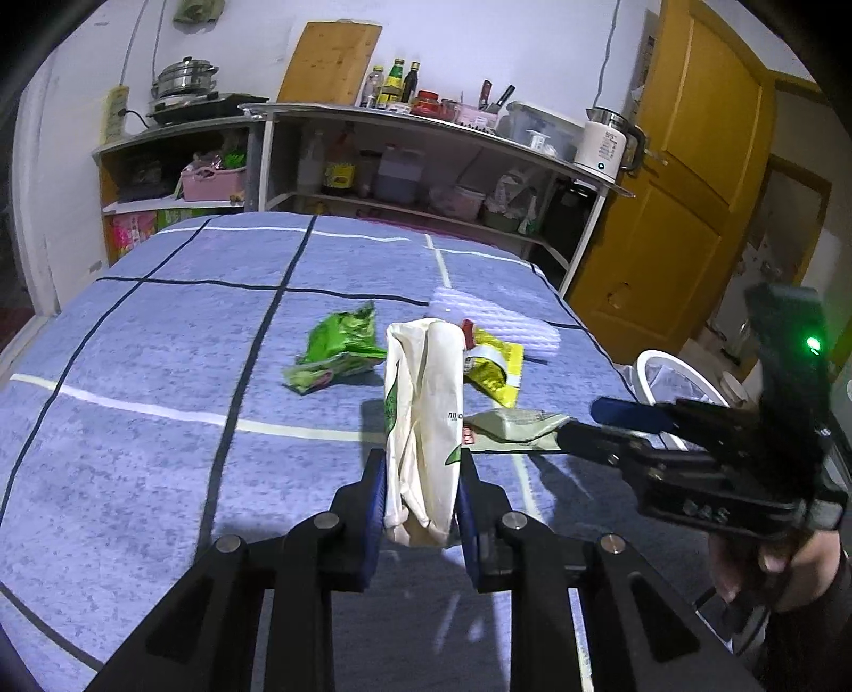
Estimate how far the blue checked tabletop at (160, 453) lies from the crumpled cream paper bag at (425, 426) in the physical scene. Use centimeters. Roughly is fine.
14 cm.
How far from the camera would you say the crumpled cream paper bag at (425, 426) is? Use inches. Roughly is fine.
4 in.
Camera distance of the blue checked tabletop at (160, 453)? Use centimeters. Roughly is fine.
13 cm.
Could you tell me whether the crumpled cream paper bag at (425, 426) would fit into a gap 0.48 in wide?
No.
